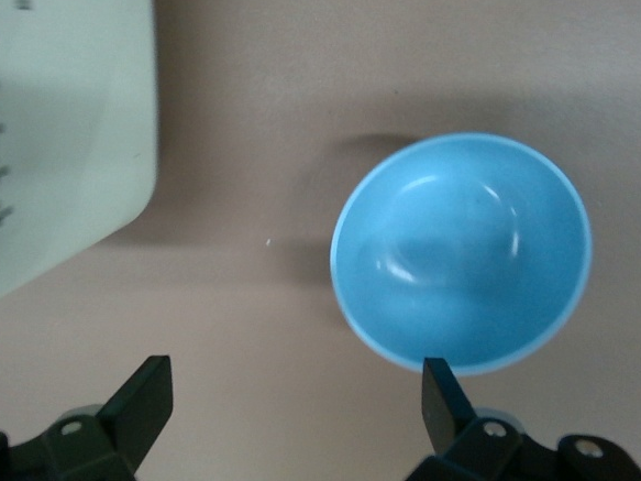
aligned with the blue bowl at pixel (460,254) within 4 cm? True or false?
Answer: False
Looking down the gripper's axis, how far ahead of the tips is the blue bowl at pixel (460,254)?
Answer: ~10.5 cm
